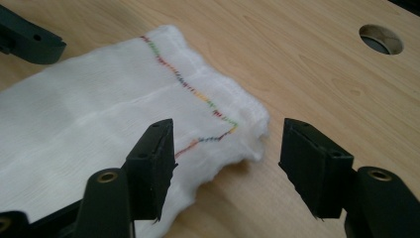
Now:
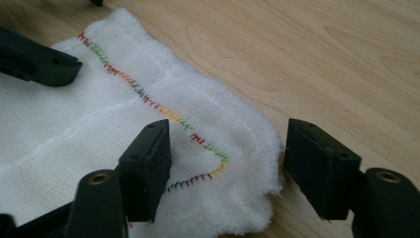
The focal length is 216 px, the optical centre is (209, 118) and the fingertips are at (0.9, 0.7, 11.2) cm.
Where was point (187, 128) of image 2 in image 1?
[212, 106]
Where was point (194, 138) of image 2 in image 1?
[215, 113]
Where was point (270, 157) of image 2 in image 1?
[262, 124]
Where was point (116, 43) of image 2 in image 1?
[166, 45]
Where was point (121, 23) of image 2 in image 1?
[171, 33]
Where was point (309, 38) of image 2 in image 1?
[289, 61]
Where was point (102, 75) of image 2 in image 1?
[156, 64]
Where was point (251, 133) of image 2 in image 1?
[251, 111]
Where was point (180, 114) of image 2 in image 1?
[207, 97]
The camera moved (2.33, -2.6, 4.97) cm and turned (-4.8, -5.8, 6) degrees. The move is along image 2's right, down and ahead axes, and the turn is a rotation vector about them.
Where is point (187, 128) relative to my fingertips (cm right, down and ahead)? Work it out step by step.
Match in image 1: (212, 106)
Lens distortion: small
Corrected for the turn = (212, 106) rotated by (4.8, 5.8, -6) degrees = (232, 86)
Shift in x = 232 - 187 = 45 px
Pixels from centre = 232 - 209 = 23 px
Depth = (focal length · move right - pixels from centre · move ahead) / shift = (216 · 2.33 - 23 · 4.97) / 45 = (503.28 - 114.31) / 45 = 388.97 / 45 = 8.6 cm
Right of the camera = (x - centre x) · depth / focal length = (187 - 209) · 8.6 / 216 = -0.9 cm
Down from the camera = (y - centre y) · depth / focal length = (128 - 118) · 8.6 / 216 = 0.4 cm
From the fingertips = (right, down, depth) - fingertips = (-0.9, 0.4, 8.6) - (0.9, 0.7, 11.2) = (-1.8, -0.3, -2.6) cm
Is that point where the fingertips would close? maybe
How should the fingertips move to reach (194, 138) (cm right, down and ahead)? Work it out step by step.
Match in image 1: (215, 113)
Lens distortion: small
Corrected for the turn = (215, 113) rotated by (4.8, 5.8, -6) degrees = (236, 93)
Shift in y = 93 - 138 = -45 px
Pixels from centre = 93 - 118 = -25 px
Depth = (focal length · move down - pixels from centre · move ahead) / shift = (216 · (-2.6) - (-25) · 4.97) / (-45) = (-561.6 - (-124.25)) / (-45) = -437.35 / (-45) = 9.7 cm
Right of the camera = (x - centre x) · depth / focal length = (194 - 209) · 9.7 / 216 = -0.7 cm
Down from the camera = (y - centre y) · depth / focal length = (138 - 118) · 9.7 / 216 = 0.9 cm
From the fingertips = (right, down, depth) - fingertips = (-0.7, 0.9, 9.7) - (0.9, 0.7, 11.2) = (-1.6, 0.2, -1.5) cm
Is that point where the fingertips would close? yes
